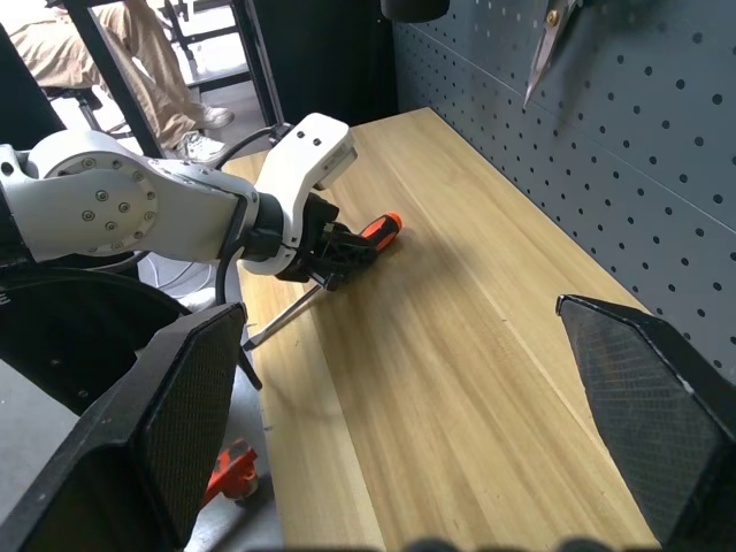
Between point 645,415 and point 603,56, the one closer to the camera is point 645,415.
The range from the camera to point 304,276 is 33.3 cm.
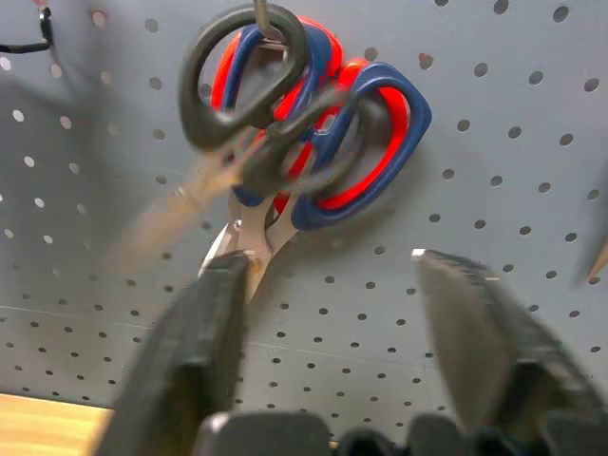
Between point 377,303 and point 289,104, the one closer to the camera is point 289,104.
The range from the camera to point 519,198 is 18.7 cm.
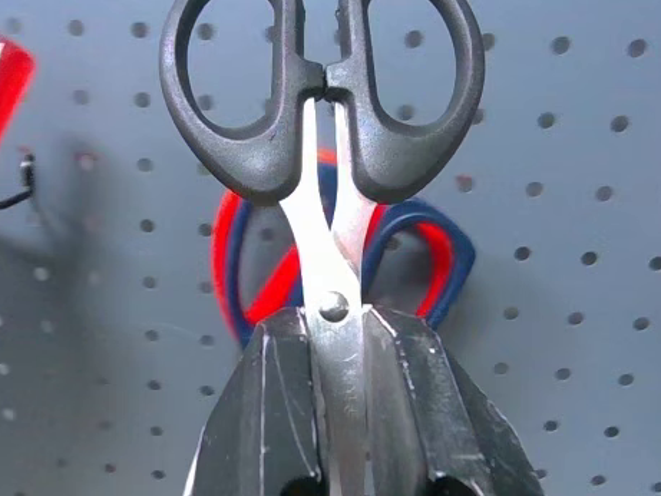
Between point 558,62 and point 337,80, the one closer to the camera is point 337,80.
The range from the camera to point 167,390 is 24.0 cm.
